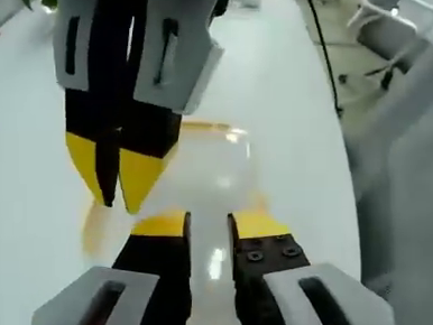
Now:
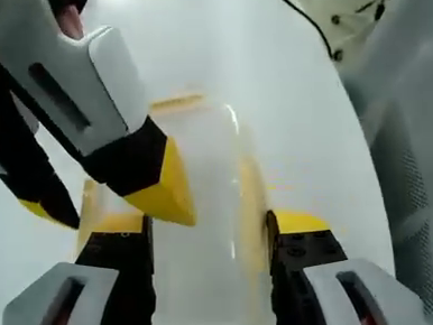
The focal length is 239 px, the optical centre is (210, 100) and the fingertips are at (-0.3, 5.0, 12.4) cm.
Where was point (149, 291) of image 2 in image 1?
[186, 295]
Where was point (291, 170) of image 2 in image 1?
[286, 205]
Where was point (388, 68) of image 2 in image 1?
[388, 137]
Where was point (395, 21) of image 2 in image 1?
[403, 98]
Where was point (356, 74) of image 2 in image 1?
[357, 137]
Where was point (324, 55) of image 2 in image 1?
[332, 109]
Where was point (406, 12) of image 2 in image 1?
[415, 92]
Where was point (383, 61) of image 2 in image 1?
[384, 130]
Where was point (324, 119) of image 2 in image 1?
[322, 168]
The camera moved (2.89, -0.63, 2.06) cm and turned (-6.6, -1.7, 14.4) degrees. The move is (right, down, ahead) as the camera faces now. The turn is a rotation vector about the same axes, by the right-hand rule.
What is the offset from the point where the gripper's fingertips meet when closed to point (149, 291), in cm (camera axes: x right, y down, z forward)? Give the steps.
In image 1: (186, 295)
Lens distortion: too large to triangulate
Depth ≈ 5.7 cm
Right of the camera ≈ -2.0 cm
Down from the camera ≈ 6.2 cm
Offset = (right, down, depth) - fingertips = (-2.0, 6.2, 5.7) - (-0.3, 5.0, 12.4) = (-1.7, 1.2, -6.7) cm
Would closing now pinch that exact spot? no
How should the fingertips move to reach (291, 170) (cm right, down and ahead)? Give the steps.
In image 1: (286, 205)
Lens distortion: too large to triangulate
Depth ≈ 19.2 cm
Right of the camera ≈ 7.0 cm
Down from the camera ≈ 6.1 cm
Offset = (right, down, depth) - fingertips = (7.0, 6.1, 19.2) - (-0.3, 5.0, 12.4) = (7.3, 1.1, 6.8) cm
Would closing now pinch that exact spot? no
